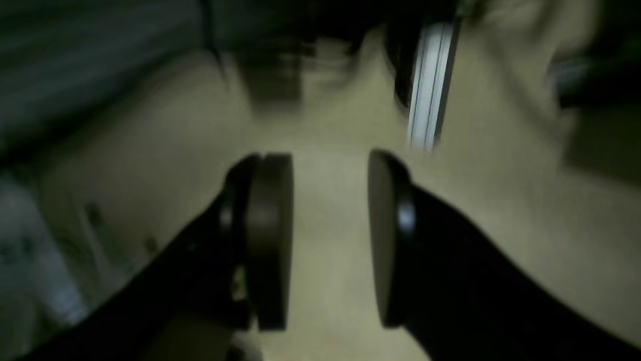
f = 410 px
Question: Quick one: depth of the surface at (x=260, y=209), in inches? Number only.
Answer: 3.4

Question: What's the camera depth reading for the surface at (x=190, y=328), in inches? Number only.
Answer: 2.7

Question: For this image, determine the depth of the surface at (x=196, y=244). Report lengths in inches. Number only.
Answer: 3.1

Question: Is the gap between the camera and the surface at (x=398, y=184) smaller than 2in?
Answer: no

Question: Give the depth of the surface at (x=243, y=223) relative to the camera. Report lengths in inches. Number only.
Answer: 3.4

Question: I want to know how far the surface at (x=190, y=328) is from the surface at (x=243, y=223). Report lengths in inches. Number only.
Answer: 1.0

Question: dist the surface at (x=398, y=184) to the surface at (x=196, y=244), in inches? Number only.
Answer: 1.7

